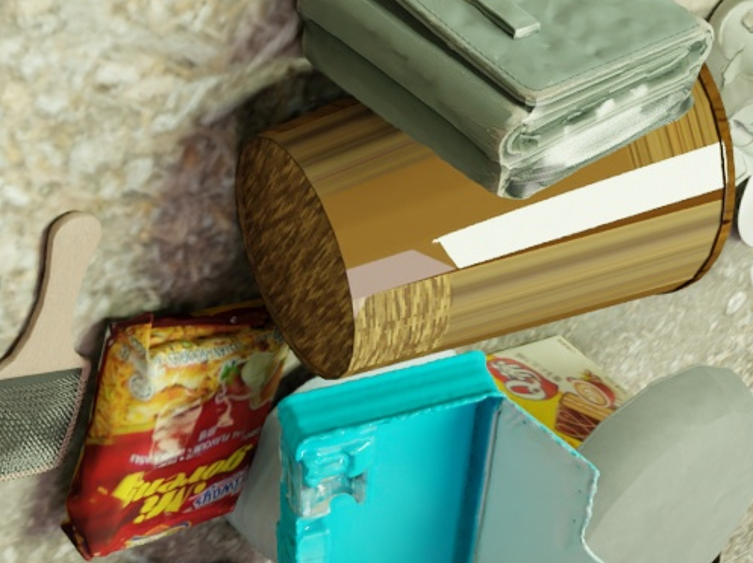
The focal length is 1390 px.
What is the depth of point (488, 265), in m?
0.508
